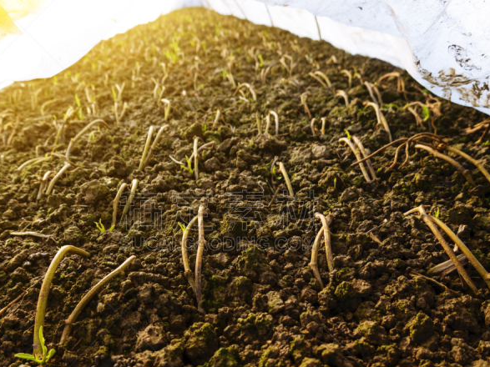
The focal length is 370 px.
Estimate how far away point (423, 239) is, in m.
0.417
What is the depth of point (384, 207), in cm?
46.9
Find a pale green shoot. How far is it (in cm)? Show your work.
Location: (44, 352)
Edge pixels: (23, 359), (54, 349)
Size in the image = sqrt((54 - 23)^2 + (359 - 349)^2) = 33 px
Real size: about 3.0 cm
Depth = focal length * real size / size in the image = 370 * 3.0 / 33 = 33.6 cm
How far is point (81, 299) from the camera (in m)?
0.383
